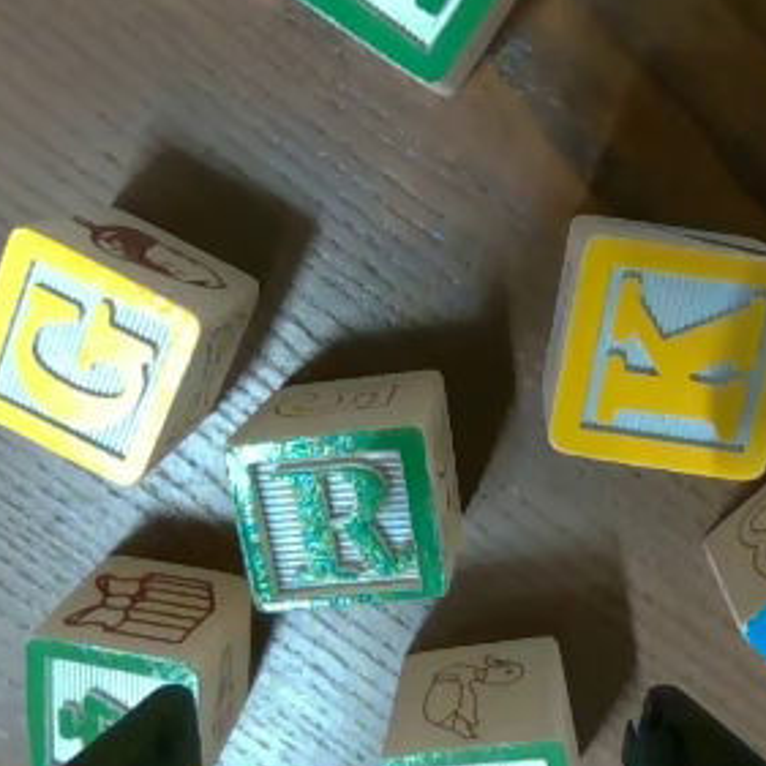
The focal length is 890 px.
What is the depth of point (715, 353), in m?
0.12
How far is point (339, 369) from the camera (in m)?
0.15
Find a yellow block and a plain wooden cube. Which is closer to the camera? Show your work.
Yellow block: pixel (688, 314), depth ≈ 11.4 cm
Plain wooden cube: pixel (483, 734), depth ≈ 14.2 cm
Depths: 11.4 < 14.2
Closer: yellow block
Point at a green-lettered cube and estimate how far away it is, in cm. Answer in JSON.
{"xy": [148, 628], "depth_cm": 14.9}
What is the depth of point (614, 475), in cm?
15.5
